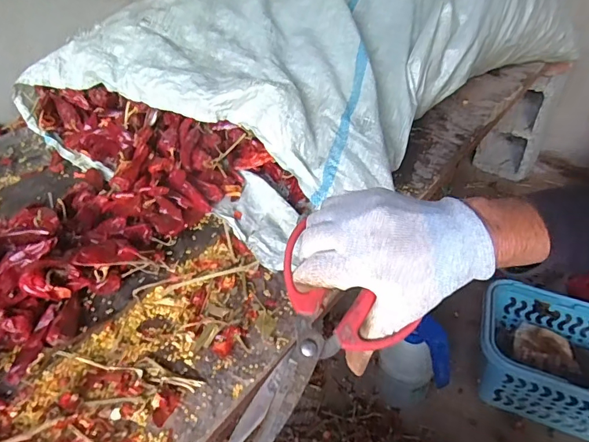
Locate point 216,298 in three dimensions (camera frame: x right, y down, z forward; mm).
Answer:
(-98, 97, 570)

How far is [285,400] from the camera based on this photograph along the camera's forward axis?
25.8 cm

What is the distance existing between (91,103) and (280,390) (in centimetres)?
74.3

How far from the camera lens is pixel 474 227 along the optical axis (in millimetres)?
300

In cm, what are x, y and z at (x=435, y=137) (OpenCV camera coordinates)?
(28.6, -16.9, 89.2)

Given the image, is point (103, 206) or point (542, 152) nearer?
point (103, 206)

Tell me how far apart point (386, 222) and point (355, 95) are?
47.4cm

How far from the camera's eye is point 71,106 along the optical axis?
2.665 ft

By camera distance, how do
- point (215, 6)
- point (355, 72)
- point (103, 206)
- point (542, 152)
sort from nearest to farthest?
point (103, 206) → point (355, 72) → point (215, 6) → point (542, 152)

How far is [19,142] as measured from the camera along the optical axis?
83.1 centimetres

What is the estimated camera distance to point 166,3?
2.814 ft

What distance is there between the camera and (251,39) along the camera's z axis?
81.6 centimetres

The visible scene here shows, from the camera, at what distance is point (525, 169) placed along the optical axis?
1649 millimetres

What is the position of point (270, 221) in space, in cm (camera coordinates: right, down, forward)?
(-3.5, -0.1, 65.6)

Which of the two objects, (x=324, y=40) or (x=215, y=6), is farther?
(x=215, y=6)

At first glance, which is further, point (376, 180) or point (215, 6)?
point (215, 6)

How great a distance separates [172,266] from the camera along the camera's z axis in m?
0.582

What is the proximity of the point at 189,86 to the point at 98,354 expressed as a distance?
1.379ft

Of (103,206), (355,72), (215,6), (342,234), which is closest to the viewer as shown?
(342,234)

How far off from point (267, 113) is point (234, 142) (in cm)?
8.1

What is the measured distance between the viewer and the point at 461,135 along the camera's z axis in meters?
0.902

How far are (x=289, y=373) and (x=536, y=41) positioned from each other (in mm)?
1186

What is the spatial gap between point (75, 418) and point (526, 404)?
2.727ft
